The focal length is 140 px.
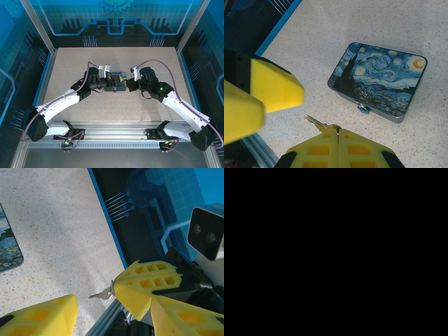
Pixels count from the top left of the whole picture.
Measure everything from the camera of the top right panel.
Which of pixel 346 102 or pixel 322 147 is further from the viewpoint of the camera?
pixel 346 102

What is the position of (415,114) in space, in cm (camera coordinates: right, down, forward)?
(16.8, 6.1, 28.9)

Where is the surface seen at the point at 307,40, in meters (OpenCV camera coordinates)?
(-0.115, -0.177, 0.535)

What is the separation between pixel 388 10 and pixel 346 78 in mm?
295

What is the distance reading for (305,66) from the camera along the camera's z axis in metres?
0.478

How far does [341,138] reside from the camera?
2.99 inches

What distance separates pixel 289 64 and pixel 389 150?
20.01 inches

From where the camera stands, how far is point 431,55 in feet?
1.062

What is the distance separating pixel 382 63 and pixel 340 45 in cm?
20.9

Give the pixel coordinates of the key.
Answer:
[315,122]

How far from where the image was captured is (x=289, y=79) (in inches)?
5.05

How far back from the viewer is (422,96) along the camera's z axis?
0.297 metres

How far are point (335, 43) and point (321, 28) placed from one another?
11.4cm

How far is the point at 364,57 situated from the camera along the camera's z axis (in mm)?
306

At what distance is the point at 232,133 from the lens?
62mm

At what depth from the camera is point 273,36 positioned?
68.0 centimetres

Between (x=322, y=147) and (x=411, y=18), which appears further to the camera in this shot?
(x=411, y=18)

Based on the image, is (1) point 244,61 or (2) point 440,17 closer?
(1) point 244,61
